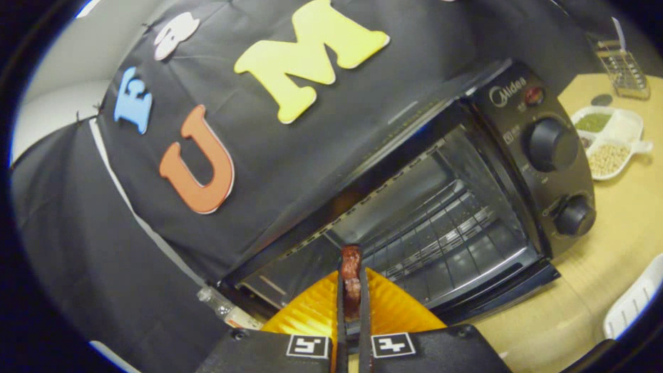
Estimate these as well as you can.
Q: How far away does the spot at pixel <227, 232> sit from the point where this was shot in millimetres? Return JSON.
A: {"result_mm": 691}
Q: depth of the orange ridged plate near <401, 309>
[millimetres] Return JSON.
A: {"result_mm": 90}
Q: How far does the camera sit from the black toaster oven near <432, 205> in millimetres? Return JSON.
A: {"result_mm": 340}
